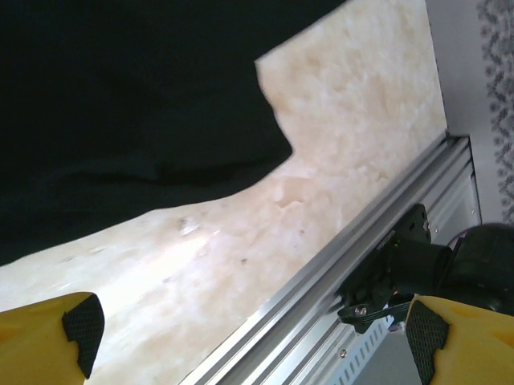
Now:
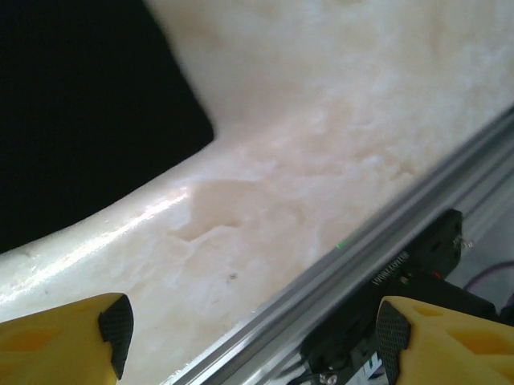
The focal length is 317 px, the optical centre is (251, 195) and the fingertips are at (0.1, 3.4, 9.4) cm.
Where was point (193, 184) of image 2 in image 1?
[282, 177]
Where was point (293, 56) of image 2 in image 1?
[319, 116]
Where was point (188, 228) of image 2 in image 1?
[281, 201]
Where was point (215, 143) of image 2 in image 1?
[292, 156]
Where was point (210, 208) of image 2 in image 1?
[290, 191]
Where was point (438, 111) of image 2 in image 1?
[395, 141]
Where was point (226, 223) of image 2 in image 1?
[297, 200]
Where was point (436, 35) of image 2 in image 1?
[384, 100]
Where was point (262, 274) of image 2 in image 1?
[316, 232]
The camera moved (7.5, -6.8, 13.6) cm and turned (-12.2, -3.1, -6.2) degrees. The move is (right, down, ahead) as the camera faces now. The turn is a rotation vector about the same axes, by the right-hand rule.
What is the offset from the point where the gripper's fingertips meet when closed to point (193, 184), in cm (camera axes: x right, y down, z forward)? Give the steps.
In image 1: (282, 177)
Lens distortion: small
With the camera's turn undone = (282, 177) rotated by (12.2, 3.1, 6.2) degrees = (306, 112)
Parallax in x = 306 − 193 = 113 px
Pixels from centre = 306 − 251 = 55 px
Depth = (focal length × move right − pixels from centre × move ahead) / parallax = (317 × 7.5 − 55 × 13.6) / 113 = (2377.5 − 748) / 113 = 1629.5 / 113 = 14.4 cm
Right of the camera = (x − centre x) × depth / focal length = (193 − 251) × 14.4 / 317 = -2.6 cm
Down from the camera = (y − centre y) × depth / focal length = (184 − 195) × 14.4 / 317 = -0.5 cm
Offset = (right, down, depth) − fingertips = (-2.6, -0.5, 14.4) − (0.1, 3.4, 9.4) = (-2.7, -3.9, 5.0) cm
Between the fingers? no
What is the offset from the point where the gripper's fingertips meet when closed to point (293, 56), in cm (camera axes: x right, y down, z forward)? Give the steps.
In image 1: (319, 116)
Lens distortion: small
With the camera's turn undone = (319, 116) rotated by (12.2, 3.1, 6.2) degrees = (356, 47)
Parallax in x = 356 − 293 = 63 px
Pixels from centre = 356 − 251 = 105 px
Depth = (focal length × move right − pixels from centre × move ahead) / parallax = (317 × 7.5 − 105 × 13.6) / 63 = (2377.5 − 1428) / 63 = 949.5 / 63 = 15.1 cm
Right of the camera = (x − centre x) × depth / focal length = (293 − 251) × 15.1 / 317 = 2.0 cm
Down from the camera = (y − centre y) × depth / focal length = (56 − 195) × 15.1 / 317 = -6.6 cm
Offset = (right, down, depth) − fingertips = (2.0, -6.6, 15.1) − (0.1, 3.4, 9.4) = (1.9, -10.0, 5.7) cm
Between the fingers? no
